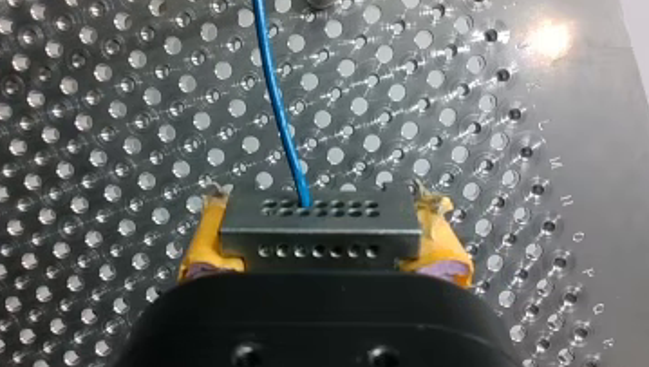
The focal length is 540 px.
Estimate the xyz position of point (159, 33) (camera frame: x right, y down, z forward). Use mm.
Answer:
(-85, -77, 278)

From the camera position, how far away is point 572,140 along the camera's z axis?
0.27m

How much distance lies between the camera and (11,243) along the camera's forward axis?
0.986ft

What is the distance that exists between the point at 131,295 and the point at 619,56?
0.28m

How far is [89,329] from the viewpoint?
30.6 centimetres

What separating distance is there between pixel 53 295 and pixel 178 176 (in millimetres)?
101

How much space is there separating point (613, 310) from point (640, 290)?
1.7 centimetres

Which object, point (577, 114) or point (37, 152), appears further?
point (37, 152)

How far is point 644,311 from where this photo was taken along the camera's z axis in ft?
0.93

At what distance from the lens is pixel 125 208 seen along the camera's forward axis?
29.3cm

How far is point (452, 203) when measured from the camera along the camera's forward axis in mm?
282

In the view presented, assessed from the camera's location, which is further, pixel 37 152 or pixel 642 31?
pixel 37 152

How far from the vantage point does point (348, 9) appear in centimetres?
27.0

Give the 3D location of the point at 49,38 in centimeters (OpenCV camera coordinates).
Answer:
(-14.3, -7.5, 28.2)

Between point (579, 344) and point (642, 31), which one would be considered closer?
point (642, 31)

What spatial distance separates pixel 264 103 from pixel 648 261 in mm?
212

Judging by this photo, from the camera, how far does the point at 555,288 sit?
0.28 metres

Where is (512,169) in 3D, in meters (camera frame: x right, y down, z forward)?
(0.096, -0.007, 0.277)

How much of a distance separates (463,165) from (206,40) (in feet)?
0.48

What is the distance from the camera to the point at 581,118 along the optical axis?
0.27 metres

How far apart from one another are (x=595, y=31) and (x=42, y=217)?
30.2 centimetres
